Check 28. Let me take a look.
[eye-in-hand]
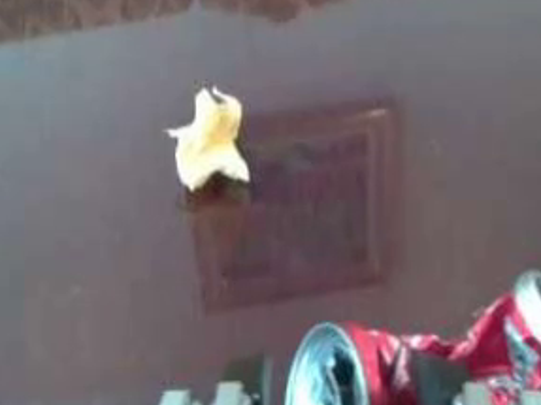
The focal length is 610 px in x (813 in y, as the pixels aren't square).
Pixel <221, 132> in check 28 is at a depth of 40.1 centimetres.
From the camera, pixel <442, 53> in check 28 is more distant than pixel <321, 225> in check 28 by 13.9 centimetres.
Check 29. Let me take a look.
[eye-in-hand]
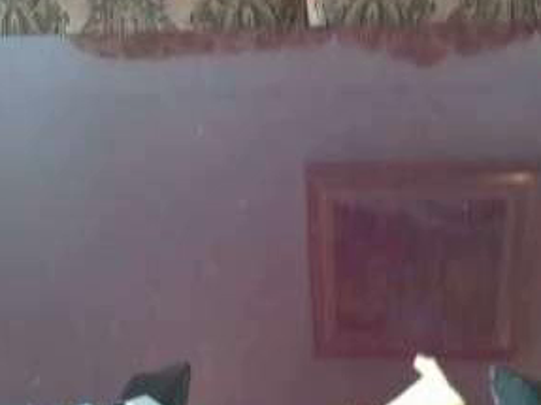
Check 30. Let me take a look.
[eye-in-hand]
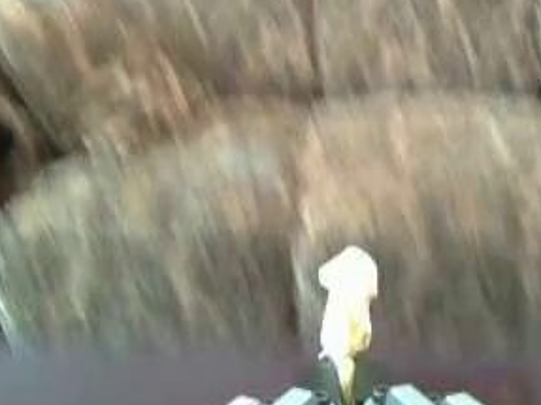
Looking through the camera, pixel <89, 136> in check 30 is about 119.8 centimetres away.
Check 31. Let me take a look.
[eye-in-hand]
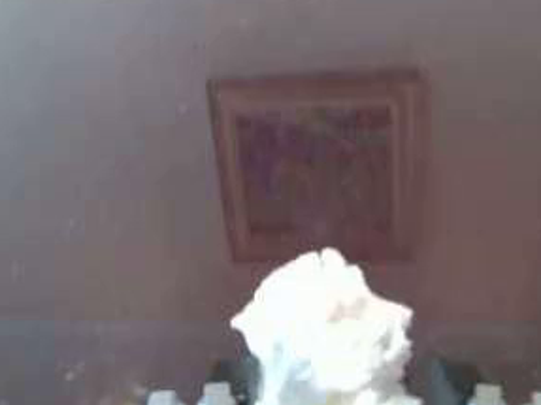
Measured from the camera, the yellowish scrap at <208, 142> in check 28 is 39.9 centimetres away.
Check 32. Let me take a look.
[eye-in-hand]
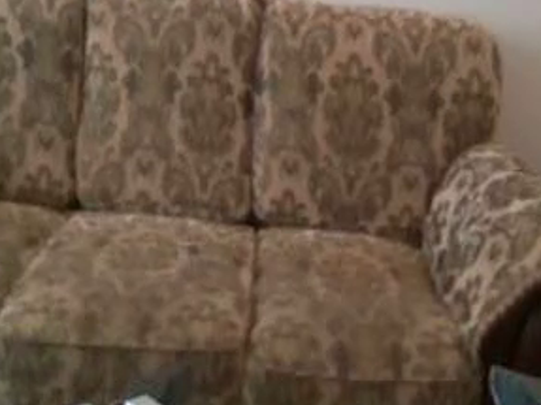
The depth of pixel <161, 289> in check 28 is 34.3 centimetres.
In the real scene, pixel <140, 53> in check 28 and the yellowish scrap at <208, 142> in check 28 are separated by 18.1 centimetres, point to point.
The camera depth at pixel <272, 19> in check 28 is 57.9 centimetres.
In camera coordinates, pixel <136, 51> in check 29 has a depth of 55.8 centimetres.
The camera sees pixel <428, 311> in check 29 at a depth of 31.3 centimetres.
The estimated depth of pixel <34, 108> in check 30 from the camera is 119.3 centimetres.
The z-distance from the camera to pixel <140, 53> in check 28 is 54.8 centimetres.
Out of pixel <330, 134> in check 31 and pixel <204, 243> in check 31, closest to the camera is pixel <204, 243> in check 31.
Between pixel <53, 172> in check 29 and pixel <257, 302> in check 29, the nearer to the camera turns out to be pixel <257, 302> in check 29.
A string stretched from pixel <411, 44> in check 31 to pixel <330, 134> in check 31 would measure 11.1 centimetres.
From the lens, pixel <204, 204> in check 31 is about 36.7 centimetres away.
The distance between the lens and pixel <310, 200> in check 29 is 38.6 centimetres.
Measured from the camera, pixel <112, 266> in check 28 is 35.9 centimetres away.
